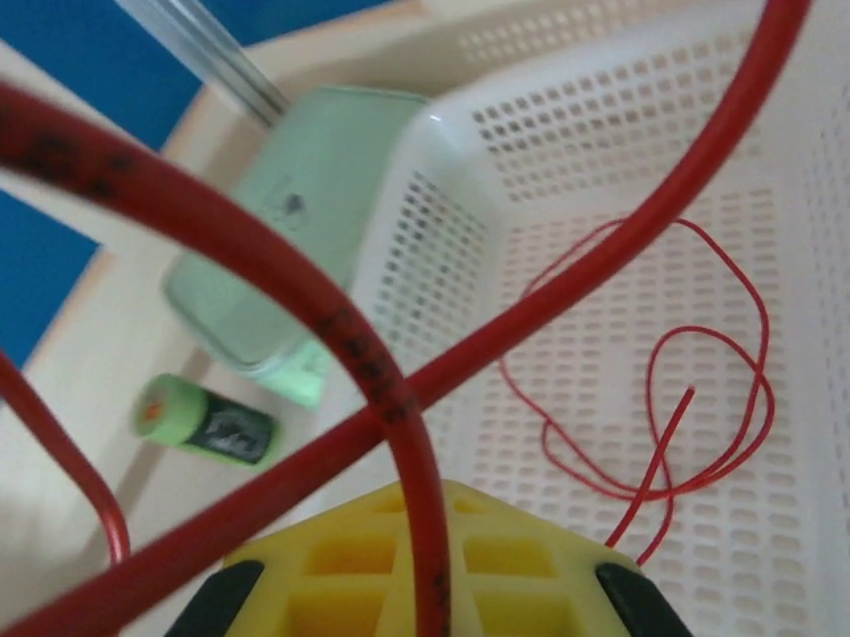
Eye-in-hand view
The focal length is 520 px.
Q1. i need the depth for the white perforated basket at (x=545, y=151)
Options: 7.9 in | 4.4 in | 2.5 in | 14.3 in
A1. 14.3 in

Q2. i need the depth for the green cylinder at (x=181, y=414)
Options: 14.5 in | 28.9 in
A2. 14.5 in

